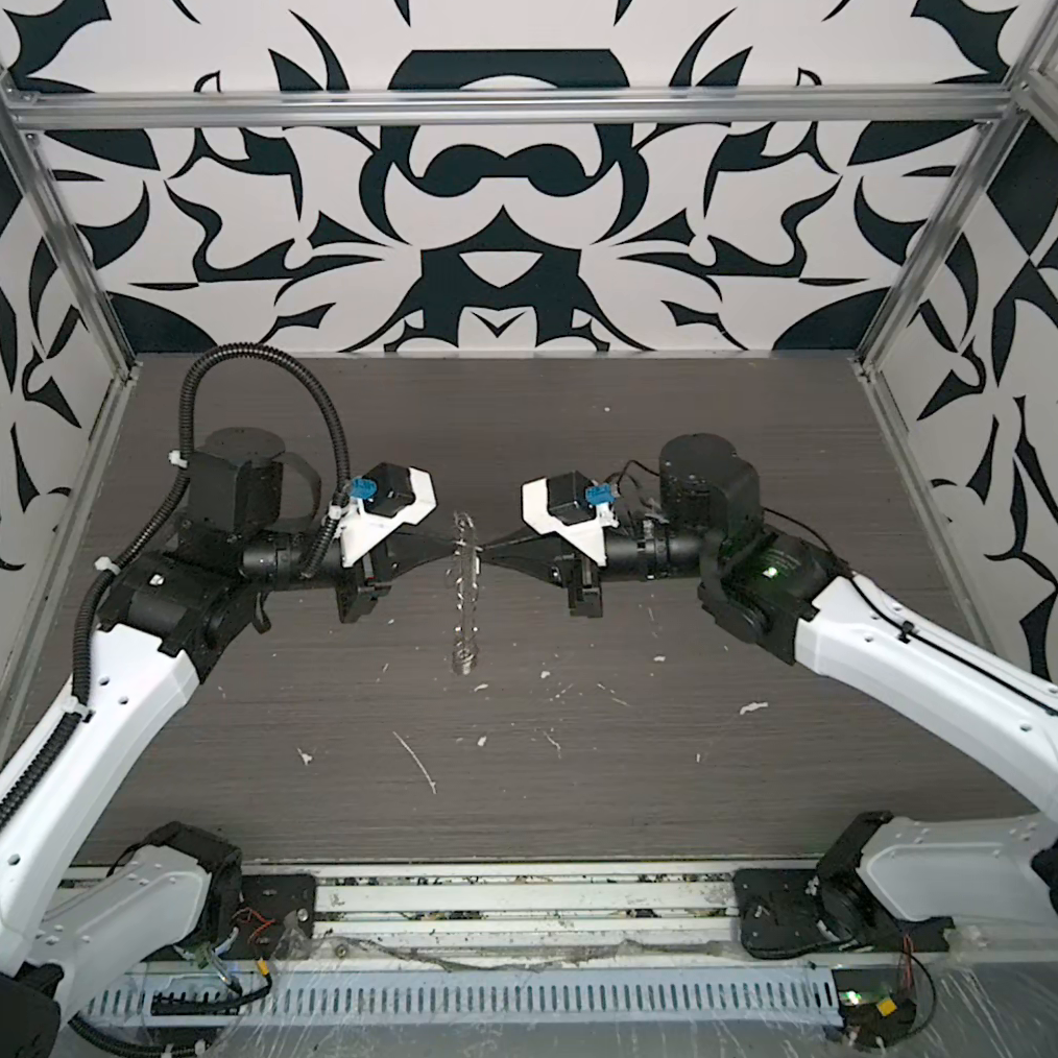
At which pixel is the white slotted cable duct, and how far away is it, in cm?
(356, 996), 71.6 cm
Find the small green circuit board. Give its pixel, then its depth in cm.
(876, 1014), 71.5 cm
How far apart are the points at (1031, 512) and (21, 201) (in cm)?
130.4
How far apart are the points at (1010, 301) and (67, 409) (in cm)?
125.4
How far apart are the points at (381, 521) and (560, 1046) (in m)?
0.511
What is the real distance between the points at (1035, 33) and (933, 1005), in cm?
100.4
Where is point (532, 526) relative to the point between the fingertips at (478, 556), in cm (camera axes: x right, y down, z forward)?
3.9, -3.5, -8.7
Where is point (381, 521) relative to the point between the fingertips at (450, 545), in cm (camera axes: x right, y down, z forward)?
-4.8, -3.2, -10.6
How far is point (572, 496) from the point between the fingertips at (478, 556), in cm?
14.3
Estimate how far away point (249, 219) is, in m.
1.086
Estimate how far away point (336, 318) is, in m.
1.218
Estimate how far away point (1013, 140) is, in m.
0.964
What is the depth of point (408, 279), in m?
1.164
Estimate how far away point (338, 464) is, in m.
0.564
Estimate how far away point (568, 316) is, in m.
1.218
